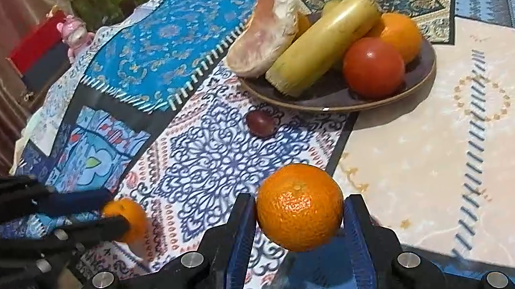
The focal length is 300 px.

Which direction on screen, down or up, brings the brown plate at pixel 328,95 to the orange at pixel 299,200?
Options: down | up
down
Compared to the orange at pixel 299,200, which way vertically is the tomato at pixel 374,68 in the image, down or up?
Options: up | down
up
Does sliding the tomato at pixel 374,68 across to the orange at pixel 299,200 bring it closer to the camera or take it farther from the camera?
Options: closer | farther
closer
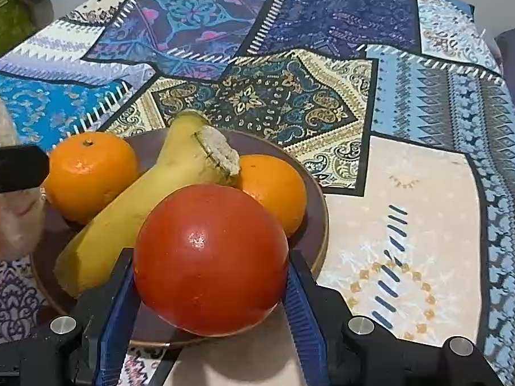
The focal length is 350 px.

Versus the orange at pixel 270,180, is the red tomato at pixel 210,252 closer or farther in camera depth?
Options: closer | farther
closer
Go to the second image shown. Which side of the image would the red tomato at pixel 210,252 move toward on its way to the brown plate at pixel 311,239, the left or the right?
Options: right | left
right
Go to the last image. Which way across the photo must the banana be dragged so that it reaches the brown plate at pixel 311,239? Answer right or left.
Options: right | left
right
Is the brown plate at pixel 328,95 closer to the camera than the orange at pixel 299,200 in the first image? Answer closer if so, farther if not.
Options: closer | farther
farther
